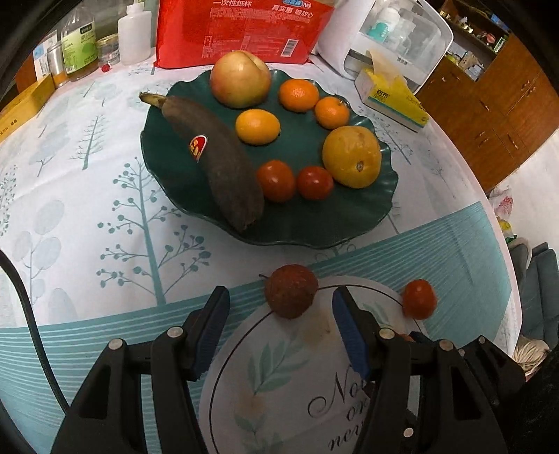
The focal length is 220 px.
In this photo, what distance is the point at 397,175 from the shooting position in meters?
0.18

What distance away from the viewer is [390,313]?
0.15 m

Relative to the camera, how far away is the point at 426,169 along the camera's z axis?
10.63 inches

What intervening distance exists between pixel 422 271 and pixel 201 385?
215 millimetres

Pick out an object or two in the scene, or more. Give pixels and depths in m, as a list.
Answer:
- yellow tissue box (394,95): 0.268 m
- apple (240,79): 0.155 m
- loose tomato (419,299): 0.138 m
- dark green wavy plate (349,223): 0.154 m
- blackened banana (217,157): 0.126 m
- brown lychee (290,291): 0.113 m

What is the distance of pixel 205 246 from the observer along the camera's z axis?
0.14 metres

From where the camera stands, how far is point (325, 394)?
0.11 metres

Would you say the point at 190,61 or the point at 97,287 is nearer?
the point at 97,287

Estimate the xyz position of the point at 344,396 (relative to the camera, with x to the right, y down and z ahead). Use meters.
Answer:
(0.047, 0.113, 0.116)

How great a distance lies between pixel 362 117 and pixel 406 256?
0.17 m

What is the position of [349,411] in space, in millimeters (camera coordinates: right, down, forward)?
(51, 126, 111)

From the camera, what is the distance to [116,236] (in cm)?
12.0

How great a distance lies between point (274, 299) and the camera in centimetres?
11.5

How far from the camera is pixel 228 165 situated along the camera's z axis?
0.12m

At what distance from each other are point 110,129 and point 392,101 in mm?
413

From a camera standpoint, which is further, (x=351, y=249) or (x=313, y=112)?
(x=313, y=112)

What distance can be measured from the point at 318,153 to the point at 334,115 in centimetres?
5.4

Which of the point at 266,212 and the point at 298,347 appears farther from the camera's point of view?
the point at 266,212
